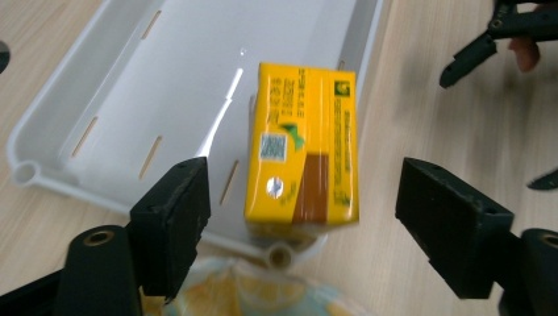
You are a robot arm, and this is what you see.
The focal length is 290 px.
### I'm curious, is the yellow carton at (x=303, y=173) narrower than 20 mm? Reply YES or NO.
NO

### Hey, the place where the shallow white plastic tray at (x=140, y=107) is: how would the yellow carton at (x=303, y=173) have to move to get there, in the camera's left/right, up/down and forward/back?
121 mm to the left; 46 mm up; 127 mm forward

